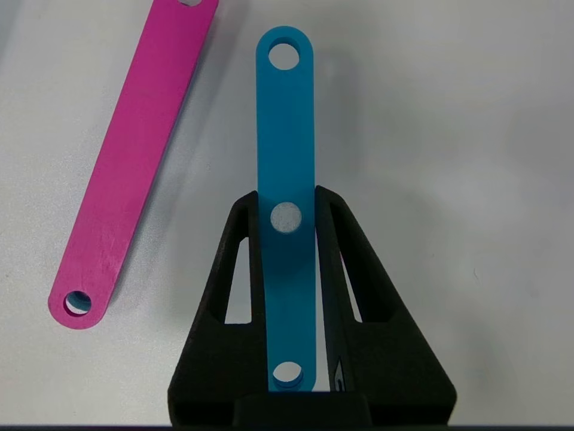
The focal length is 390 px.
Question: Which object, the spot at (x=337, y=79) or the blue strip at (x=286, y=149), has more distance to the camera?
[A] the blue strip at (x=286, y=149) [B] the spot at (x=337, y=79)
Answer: B

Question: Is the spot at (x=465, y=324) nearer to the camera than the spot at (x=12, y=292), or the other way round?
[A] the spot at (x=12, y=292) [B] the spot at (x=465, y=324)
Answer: A

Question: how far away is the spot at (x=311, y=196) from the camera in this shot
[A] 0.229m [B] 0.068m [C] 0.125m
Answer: C

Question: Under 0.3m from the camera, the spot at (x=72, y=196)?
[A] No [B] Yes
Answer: B

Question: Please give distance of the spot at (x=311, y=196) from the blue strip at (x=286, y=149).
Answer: 0.017m

